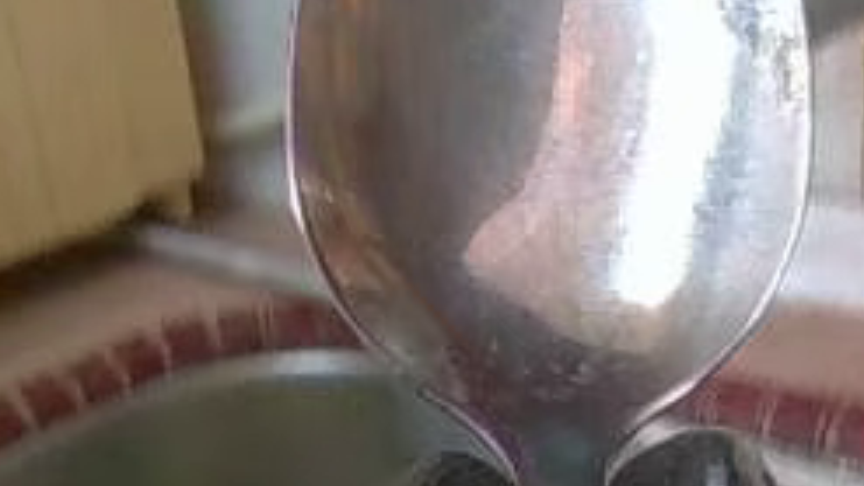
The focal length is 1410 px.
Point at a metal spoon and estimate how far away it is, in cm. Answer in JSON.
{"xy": [550, 75], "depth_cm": 11.6}
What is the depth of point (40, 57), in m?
0.505
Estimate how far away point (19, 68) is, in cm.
49.7
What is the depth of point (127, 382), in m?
0.477
